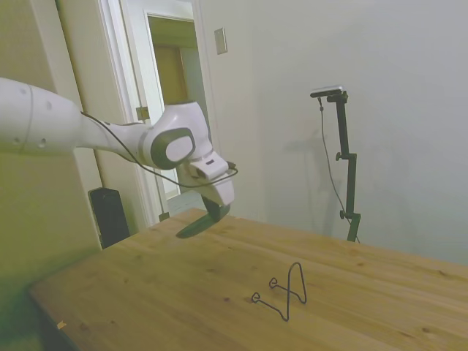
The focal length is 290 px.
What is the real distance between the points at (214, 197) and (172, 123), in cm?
21.0
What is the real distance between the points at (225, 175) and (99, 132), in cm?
28.9
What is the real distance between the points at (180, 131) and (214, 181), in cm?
14.0
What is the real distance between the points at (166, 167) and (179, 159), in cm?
3.2
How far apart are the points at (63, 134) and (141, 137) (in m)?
0.182
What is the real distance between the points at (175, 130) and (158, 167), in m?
0.087
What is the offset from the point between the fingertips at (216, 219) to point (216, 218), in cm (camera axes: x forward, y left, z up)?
-1.4, -0.3, 0.6
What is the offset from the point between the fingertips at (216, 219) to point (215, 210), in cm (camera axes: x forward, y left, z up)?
-3.2, 0.0, 3.1
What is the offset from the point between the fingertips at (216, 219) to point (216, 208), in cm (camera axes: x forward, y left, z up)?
-3.3, -0.2, 3.5
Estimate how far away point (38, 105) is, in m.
0.416
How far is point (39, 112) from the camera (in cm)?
41.6
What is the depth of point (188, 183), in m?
0.812
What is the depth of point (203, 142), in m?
0.677
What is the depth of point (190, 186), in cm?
80.6
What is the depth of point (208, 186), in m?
0.717
